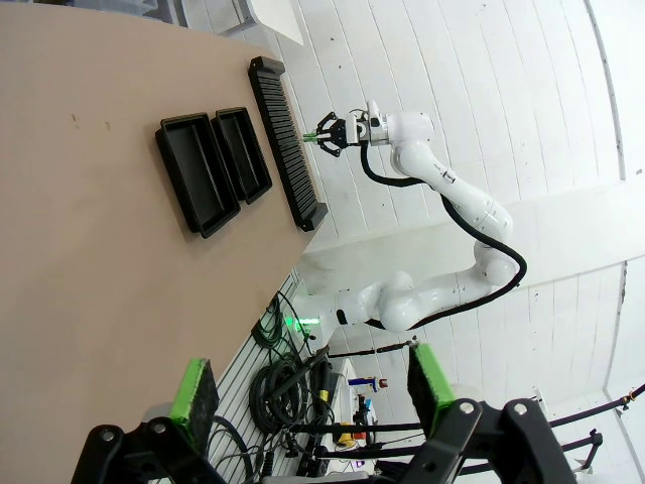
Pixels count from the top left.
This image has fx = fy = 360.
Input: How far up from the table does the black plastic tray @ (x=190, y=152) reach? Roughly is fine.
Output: 26 millimetres
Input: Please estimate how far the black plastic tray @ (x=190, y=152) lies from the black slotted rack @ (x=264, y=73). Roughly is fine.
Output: 424 millimetres
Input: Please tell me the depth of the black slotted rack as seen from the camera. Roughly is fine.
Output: 872 millimetres
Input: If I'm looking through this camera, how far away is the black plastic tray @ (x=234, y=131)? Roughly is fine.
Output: 724 millimetres
